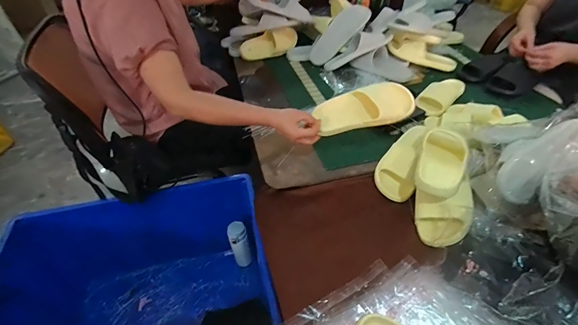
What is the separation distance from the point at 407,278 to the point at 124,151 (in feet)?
2.730

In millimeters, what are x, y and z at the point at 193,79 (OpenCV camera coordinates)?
(-287, -251, 892)

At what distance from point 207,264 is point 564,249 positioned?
1047mm

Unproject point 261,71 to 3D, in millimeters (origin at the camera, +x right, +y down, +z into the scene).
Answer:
(-113, -380, 1228)

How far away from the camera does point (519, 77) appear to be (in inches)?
44.79

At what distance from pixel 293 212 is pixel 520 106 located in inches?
40.15

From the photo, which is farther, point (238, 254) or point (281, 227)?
point (238, 254)

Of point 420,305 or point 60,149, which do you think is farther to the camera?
point 60,149

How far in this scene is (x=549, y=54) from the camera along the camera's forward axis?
3.193 feet

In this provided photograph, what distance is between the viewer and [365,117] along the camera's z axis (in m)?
0.699

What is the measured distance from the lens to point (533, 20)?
3.723 feet

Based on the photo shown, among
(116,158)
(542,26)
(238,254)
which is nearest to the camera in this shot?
(116,158)

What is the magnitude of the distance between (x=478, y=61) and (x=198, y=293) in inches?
56.04

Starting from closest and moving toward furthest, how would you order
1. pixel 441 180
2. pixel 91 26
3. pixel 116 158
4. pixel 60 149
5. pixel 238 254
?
pixel 441 180, pixel 91 26, pixel 116 158, pixel 238 254, pixel 60 149

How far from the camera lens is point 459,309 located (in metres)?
0.493

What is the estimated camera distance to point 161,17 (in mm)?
752

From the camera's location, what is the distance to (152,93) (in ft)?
2.652

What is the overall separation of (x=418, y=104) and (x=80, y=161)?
100.2 cm

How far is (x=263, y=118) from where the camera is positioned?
73.8 cm

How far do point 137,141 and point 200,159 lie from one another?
0.685 ft

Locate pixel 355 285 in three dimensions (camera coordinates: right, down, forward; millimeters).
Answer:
(128, 235, 566)

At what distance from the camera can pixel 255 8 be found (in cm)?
126.2

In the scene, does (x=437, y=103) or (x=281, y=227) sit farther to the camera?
(x=437, y=103)
